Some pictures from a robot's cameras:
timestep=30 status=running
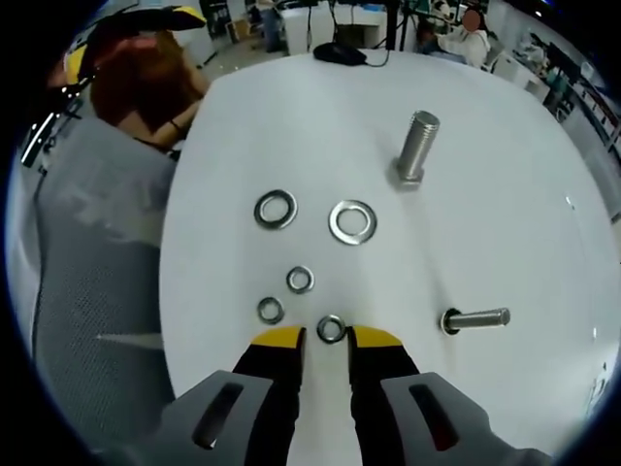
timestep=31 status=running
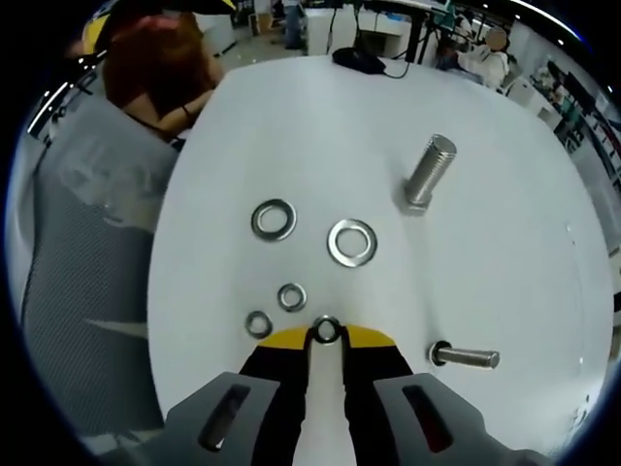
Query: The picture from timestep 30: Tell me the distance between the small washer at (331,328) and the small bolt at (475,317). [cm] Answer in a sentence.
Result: The estimated distance from the small bolt at (475,317) to the small washer at (331,328) is 9.1 cm.
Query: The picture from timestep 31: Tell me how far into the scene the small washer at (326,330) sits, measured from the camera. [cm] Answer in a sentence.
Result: From where the picture was taken, the small washer at (326,330) is about 12.3 cm away.
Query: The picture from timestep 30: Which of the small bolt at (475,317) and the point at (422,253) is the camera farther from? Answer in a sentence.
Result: Of the pair the small bolt at (475,317) and the point at (422,253), the one farther out is the point at (422,253).
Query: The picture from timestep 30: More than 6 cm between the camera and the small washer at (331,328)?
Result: Yes.
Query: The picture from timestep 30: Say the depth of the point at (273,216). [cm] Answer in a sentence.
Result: From where the picture was taken, the point at (273,216) is about 16.1 cm away.
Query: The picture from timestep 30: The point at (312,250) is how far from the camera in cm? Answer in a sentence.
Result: The z-distance from the camera to the point at (312,250) is 14.7 cm.
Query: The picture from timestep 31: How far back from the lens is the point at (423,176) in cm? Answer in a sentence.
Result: Looking through the camera, the point at (423,176) is about 12.2 cm away.
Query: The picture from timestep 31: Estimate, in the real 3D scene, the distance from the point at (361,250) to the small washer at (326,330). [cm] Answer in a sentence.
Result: The Euclidean distance from the point at (361,250) to the small washer at (326,330) measures 6.0 cm.
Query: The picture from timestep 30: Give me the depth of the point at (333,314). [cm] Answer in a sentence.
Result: The point at (333,314) has a depth from the camera of 12.9 cm.
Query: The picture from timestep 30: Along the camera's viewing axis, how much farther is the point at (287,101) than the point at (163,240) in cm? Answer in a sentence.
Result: The front-to-back separation from the point at (163,240) back to the point at (287,101) is 6.5 cm.
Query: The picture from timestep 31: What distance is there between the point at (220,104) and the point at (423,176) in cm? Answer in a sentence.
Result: A string stretched from the point at (220,104) to the point at (423,176) would measure 29.7 cm.
